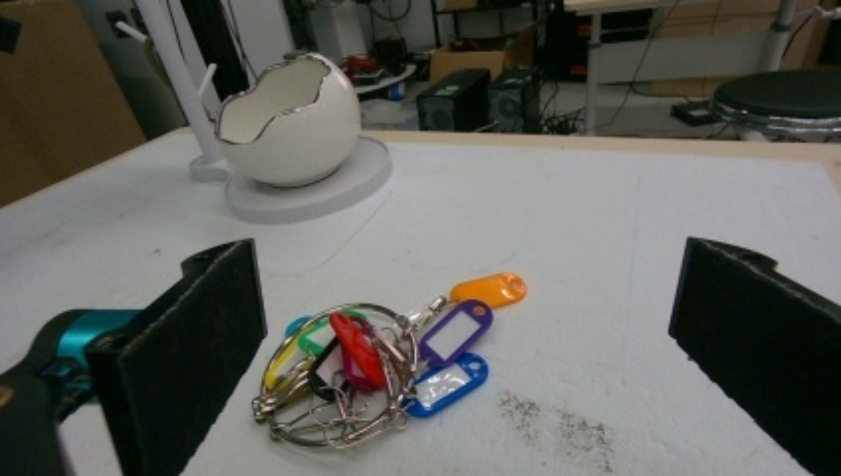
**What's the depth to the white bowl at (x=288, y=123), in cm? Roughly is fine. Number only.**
34

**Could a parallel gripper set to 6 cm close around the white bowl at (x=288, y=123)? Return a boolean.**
false

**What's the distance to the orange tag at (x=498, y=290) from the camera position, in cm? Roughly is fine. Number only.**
26

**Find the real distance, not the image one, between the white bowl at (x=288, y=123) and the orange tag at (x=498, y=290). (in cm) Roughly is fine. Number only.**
21

